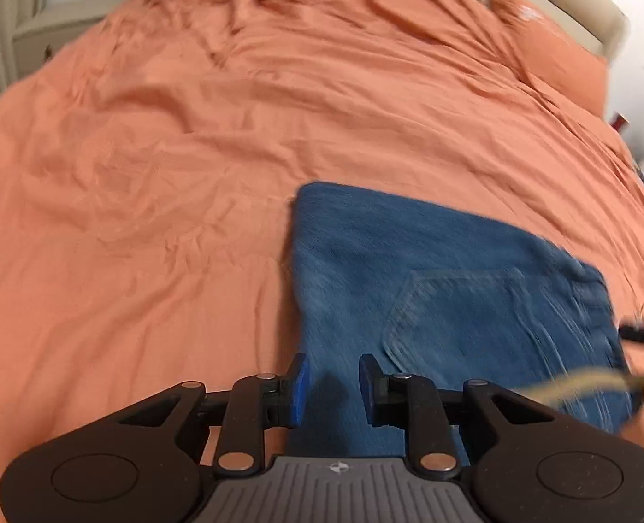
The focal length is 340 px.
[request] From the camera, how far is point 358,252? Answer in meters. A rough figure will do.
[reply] 0.23 m
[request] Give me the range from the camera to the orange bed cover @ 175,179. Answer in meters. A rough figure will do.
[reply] 0.24 m
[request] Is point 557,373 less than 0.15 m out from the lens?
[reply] no
